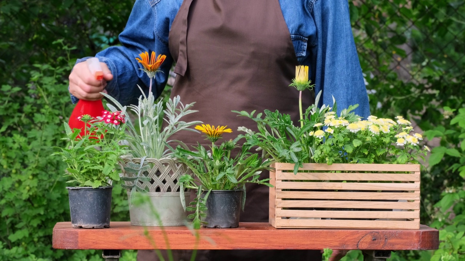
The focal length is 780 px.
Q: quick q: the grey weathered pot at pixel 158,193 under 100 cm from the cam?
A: No.
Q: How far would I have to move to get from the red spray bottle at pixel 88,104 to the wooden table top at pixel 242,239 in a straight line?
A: 60 cm.
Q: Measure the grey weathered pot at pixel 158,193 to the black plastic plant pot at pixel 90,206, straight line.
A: 17 cm.
